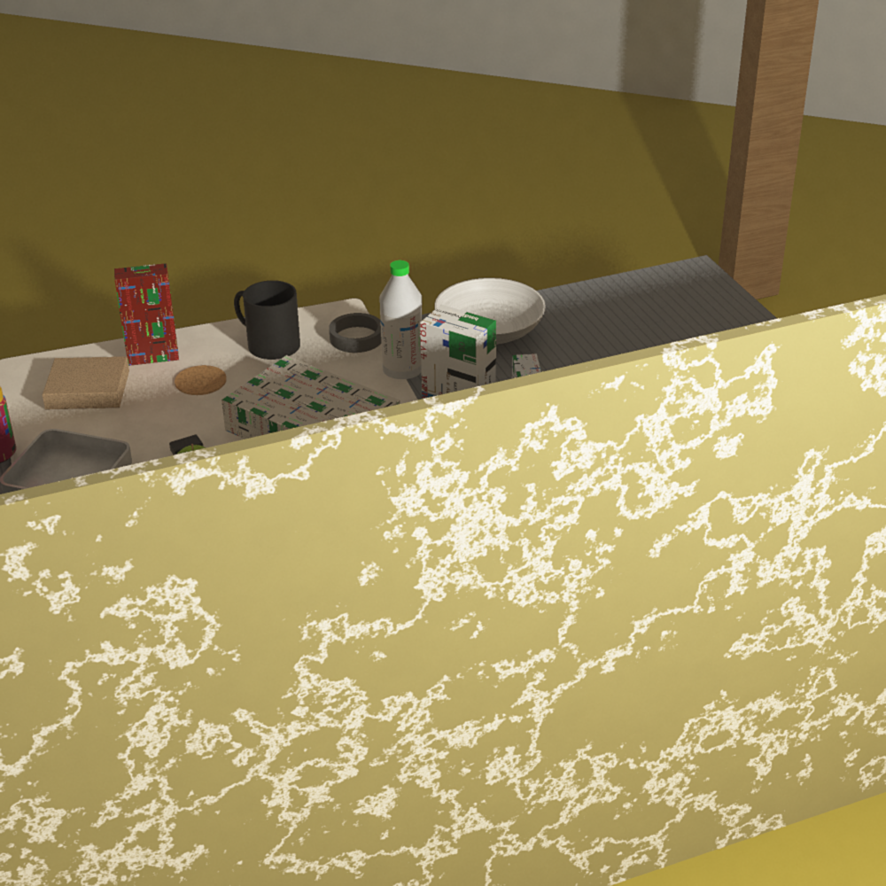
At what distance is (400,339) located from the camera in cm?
244.3

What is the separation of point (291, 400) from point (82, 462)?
0.334m

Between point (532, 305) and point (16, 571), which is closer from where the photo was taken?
point (16, 571)

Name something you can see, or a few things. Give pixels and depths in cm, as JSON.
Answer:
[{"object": "box", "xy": [146, 314], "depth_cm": 248.0}, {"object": "coaster", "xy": [200, 380], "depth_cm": 248.4}]

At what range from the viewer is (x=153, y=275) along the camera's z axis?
96.19 inches

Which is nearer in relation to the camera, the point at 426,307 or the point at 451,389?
the point at 451,389

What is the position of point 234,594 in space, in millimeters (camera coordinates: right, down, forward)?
(-252, 184, 1815)

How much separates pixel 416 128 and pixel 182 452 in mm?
2867

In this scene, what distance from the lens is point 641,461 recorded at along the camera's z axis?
1.945 metres

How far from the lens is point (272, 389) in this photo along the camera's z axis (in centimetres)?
235.9

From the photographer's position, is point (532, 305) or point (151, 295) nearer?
point (151, 295)

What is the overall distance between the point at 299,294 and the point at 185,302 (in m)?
0.304

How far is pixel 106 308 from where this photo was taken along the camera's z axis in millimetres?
3974

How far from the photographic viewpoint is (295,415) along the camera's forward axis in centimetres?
230.0

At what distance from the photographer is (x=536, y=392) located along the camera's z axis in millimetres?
1816

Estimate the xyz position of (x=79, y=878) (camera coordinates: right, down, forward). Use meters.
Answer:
(-0.481, 0.576, 1.985)

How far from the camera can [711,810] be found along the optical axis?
243.8cm

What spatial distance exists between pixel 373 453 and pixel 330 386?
0.605 m
